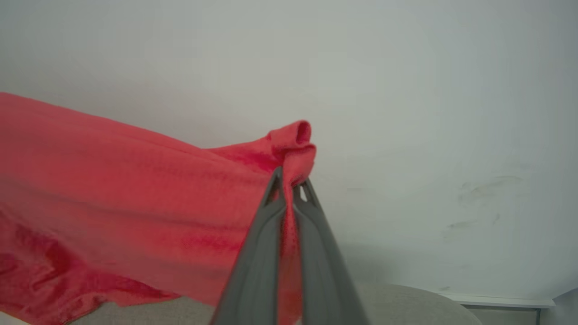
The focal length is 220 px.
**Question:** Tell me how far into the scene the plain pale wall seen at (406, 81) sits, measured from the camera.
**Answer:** 253 mm

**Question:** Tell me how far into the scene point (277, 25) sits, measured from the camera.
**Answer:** 241 mm

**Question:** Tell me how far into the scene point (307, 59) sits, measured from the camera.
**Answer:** 245 mm

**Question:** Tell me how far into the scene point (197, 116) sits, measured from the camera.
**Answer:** 287 mm

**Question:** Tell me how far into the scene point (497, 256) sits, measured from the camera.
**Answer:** 437 mm

